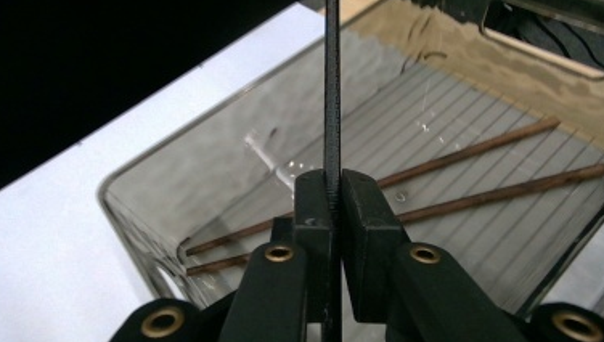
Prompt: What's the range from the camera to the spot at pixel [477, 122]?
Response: 24.1cm

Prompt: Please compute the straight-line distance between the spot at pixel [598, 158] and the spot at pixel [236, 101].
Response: 21.7cm

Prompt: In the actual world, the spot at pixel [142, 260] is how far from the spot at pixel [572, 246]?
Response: 21.0cm

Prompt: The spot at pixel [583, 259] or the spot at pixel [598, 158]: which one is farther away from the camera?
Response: The spot at pixel [598, 158]

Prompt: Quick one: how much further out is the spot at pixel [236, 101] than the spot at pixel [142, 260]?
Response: 5.0cm

